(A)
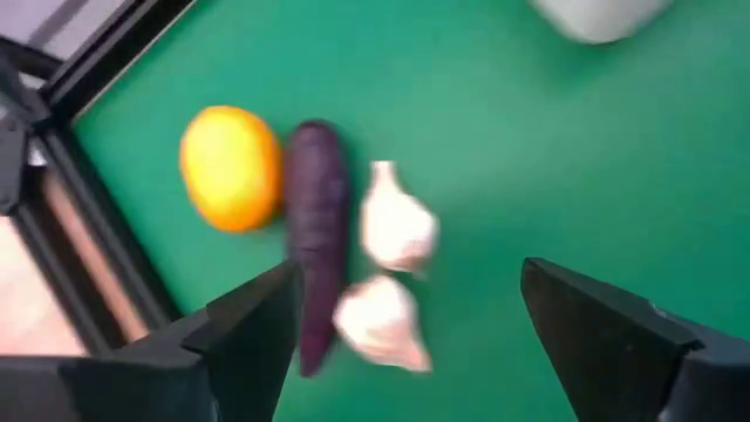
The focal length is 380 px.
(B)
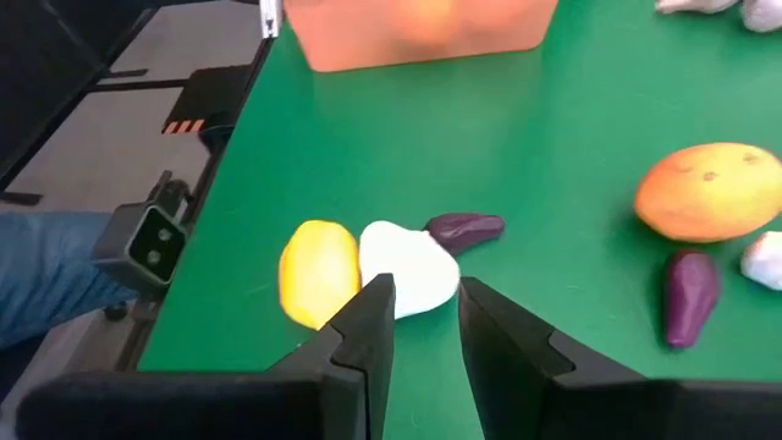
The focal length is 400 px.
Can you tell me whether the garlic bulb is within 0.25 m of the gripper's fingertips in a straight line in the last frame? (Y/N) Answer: Y.
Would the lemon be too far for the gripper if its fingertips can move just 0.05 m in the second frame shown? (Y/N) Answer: Y.
